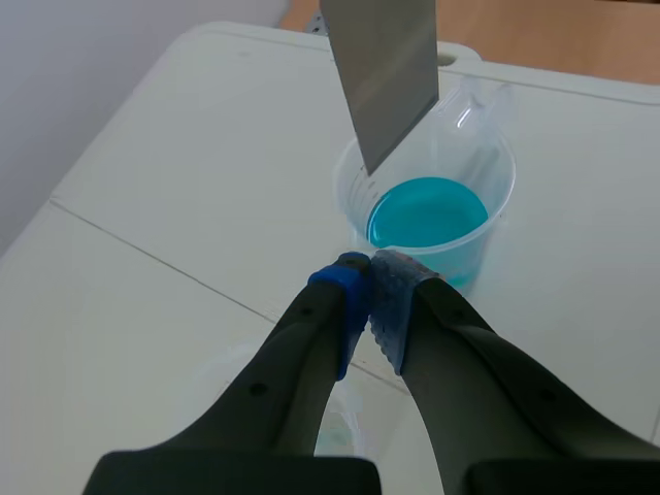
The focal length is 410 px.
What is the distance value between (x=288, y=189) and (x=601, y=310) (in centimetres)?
23.8

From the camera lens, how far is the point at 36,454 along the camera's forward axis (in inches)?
11.81

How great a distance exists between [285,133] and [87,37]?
37.1 cm

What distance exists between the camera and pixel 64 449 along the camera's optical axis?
0.970 feet

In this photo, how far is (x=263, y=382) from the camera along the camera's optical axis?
71mm

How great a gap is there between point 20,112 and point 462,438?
0.623 metres

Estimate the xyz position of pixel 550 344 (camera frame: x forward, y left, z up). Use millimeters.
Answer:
(237, -128, -53)

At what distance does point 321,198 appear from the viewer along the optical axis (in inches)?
12.83

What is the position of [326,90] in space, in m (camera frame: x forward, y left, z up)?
(0.376, 0.006, 0.154)

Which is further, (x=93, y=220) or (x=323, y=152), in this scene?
(x=93, y=220)

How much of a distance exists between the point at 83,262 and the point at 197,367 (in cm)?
16.8

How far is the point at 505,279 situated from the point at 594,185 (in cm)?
9.0

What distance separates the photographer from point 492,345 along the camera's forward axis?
78 millimetres

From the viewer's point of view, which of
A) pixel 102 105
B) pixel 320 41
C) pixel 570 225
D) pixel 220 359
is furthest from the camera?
pixel 102 105

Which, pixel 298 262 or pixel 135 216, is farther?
pixel 135 216

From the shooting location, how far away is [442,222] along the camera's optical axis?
259 mm

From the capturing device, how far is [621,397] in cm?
21.7

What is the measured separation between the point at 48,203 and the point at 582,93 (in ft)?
1.640

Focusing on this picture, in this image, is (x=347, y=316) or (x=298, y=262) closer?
(x=347, y=316)

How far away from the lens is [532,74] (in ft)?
1.047

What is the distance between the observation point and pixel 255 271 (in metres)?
0.314

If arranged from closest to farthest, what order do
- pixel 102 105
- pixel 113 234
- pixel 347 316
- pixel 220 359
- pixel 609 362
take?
pixel 347 316 < pixel 609 362 < pixel 220 359 < pixel 113 234 < pixel 102 105

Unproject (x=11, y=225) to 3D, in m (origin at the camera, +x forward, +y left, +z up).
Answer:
(0.528, 0.423, 0.040)
